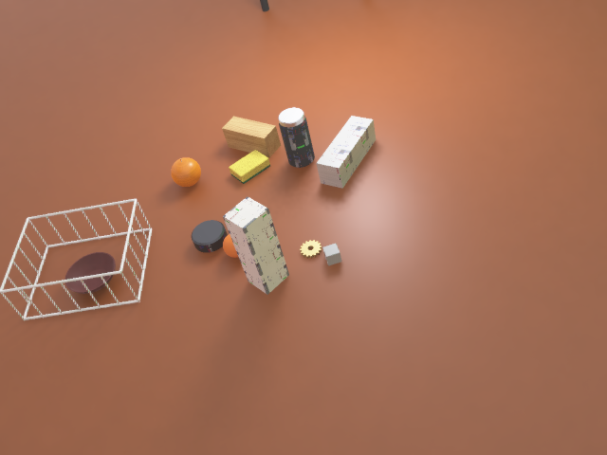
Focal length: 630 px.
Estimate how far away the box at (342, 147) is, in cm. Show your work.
Real span ≈ 9.0 cm
Edge pixels: (332, 141), (360, 160)
Span in pixels = √((360 - 332)² + (160 - 141)²) = 34 px
Depth = focal length × real span / span in pixels = 630 × 9.0 / 34 = 166.8 cm
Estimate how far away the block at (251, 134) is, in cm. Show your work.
Real span ≈ 8.5 cm
Edge pixels: (247, 151), (255, 121)
Span in pixels = √((255 - 247)² + (151 - 121)²) = 31 px
Depth = focal length × real span / span in pixels = 630 × 8.5 / 31 = 172.7 cm
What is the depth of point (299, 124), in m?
1.60
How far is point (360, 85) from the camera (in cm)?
191.1
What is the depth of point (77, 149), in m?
1.96
